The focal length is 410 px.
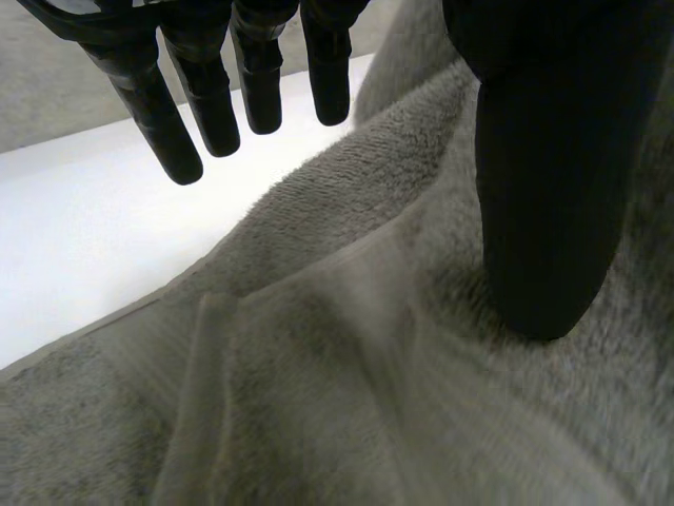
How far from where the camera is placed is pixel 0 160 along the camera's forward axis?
1.674ft

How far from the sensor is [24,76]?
52.6 centimetres

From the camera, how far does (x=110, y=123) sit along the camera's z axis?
0.590 m

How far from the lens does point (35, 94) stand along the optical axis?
53.9 centimetres

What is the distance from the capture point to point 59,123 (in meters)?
0.565

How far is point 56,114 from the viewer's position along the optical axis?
0.560m

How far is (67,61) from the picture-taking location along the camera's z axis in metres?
0.544

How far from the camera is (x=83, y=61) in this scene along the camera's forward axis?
1.816ft

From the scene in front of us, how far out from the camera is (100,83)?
22.60 inches
